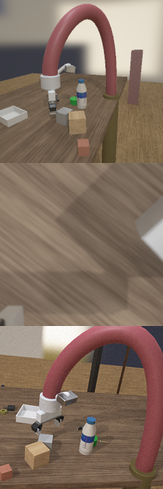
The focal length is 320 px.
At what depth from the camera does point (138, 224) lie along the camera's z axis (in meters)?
0.173

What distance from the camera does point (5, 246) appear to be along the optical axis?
19.9cm

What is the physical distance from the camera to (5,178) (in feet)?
0.622

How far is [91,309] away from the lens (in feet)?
0.667

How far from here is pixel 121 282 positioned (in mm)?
197

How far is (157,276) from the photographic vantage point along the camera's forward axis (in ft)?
0.638

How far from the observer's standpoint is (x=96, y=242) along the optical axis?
0.193 meters
